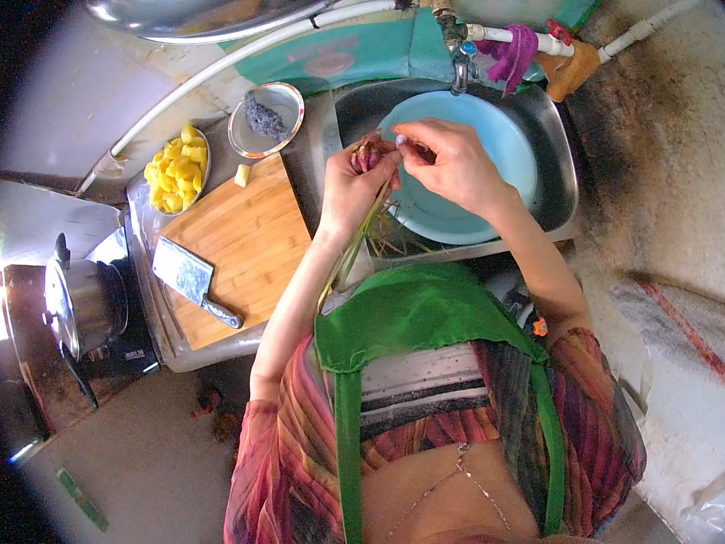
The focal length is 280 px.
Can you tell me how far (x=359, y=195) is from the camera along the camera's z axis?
0.263 metres

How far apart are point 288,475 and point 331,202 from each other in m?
0.248

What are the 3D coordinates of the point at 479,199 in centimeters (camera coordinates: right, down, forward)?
(11.0, -7.0, 24.2)

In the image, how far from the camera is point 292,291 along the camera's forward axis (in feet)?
0.993

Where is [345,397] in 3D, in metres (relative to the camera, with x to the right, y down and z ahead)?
(-0.015, 0.094, 0.195)

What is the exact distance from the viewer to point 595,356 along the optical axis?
0.673ft

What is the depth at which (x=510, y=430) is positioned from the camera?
155mm

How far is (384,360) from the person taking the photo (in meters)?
0.215

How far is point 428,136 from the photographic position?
0.225 m

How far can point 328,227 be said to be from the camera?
276 millimetres

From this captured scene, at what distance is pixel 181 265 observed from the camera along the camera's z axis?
51.1 cm

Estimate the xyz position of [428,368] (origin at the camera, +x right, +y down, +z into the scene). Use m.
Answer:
(0.051, 0.077, 0.207)

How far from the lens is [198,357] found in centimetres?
58.5

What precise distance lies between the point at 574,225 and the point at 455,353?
469mm
